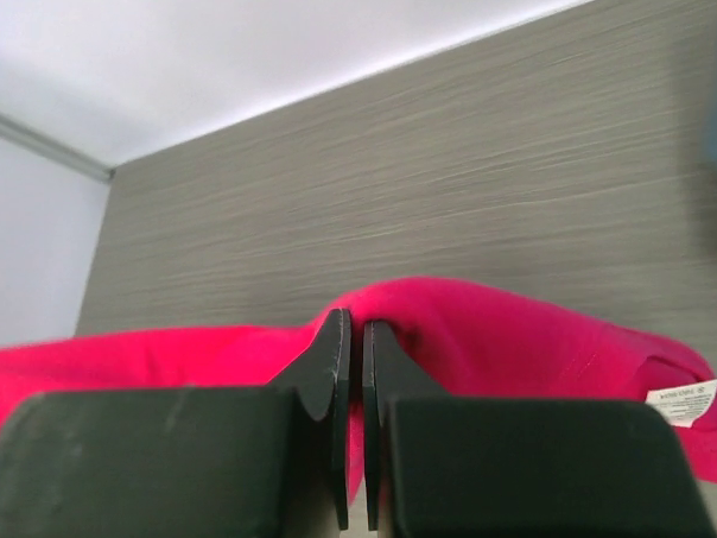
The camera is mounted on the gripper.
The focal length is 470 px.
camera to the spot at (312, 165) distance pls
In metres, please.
Roughly 0.569 m.

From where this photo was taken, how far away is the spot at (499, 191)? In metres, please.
About 0.429 m.

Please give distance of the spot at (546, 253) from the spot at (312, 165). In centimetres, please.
Roughly 30.2 cm.

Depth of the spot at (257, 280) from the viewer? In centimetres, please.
Looks like 56.4 cm.

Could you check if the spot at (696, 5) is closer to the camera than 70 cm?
yep

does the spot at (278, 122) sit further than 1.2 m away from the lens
nope

